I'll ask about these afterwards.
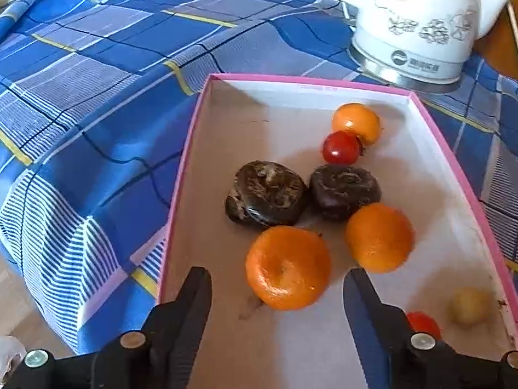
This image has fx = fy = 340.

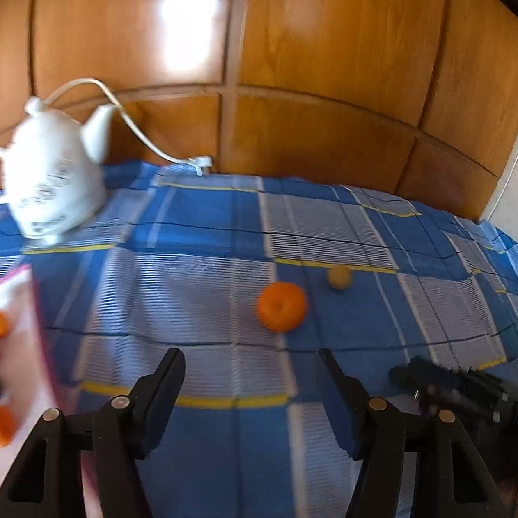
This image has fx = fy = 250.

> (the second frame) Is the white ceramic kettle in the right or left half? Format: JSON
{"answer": "left"}
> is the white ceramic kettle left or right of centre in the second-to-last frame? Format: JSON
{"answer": "right"}
